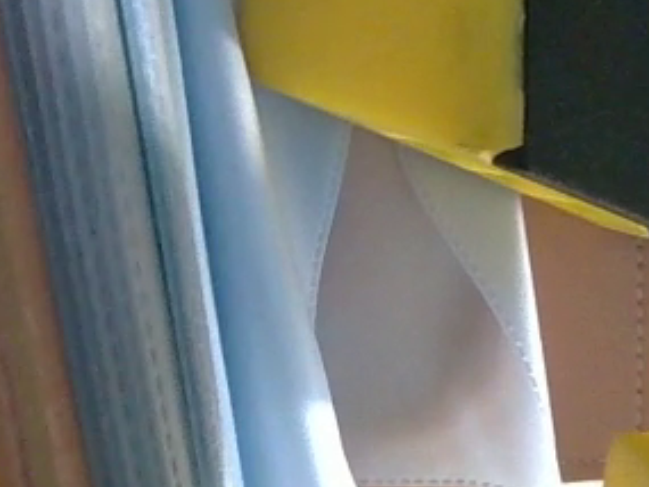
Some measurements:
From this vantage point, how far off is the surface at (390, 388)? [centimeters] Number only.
12.2
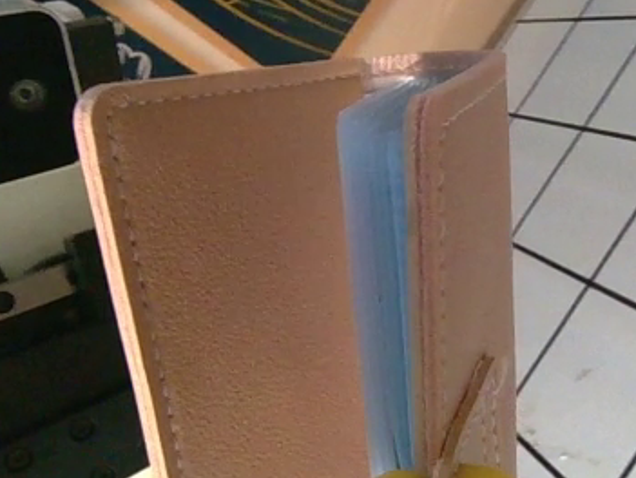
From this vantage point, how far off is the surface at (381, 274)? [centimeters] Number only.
8.7
